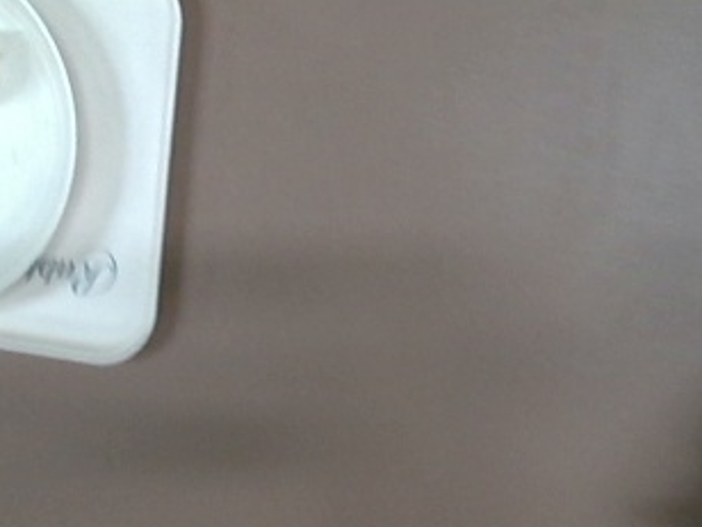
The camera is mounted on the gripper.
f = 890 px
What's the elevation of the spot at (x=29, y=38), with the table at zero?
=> Its height is 0.0 centimeters.
